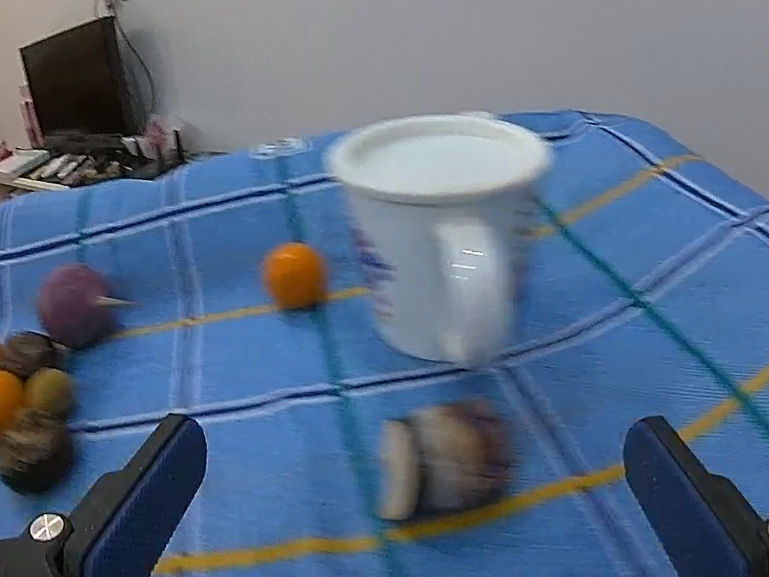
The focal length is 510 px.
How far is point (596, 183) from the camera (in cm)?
31.5
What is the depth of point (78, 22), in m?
1.552
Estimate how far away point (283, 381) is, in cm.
23.7
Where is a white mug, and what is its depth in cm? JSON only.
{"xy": [441, 191], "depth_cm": 18.9}
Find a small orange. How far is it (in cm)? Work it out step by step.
Pixel: (294, 269)
Edge pixels: (294, 243), (294, 308)
Size in the image = 308 - 243 = 65 px
Physical size: about 3.7 cm
Distance = focal length * physical size / size in the image = 510 * 3.7 / 65 = 29.0 cm
